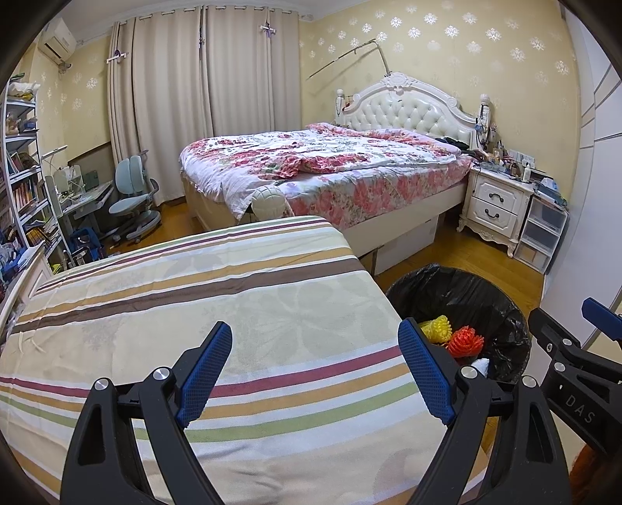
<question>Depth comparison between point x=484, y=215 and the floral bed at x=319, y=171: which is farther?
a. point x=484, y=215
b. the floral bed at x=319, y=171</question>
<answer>a</answer>
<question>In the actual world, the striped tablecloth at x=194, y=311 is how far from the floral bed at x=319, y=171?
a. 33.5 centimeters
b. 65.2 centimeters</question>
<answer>b</answer>
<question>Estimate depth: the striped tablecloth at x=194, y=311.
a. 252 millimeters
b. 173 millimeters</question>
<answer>a</answer>
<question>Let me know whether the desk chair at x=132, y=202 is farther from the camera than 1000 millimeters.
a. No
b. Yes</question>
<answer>b</answer>
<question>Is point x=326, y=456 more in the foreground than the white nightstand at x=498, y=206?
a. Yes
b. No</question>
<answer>a</answer>
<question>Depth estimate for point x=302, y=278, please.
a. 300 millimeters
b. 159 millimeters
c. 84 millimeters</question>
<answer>a</answer>
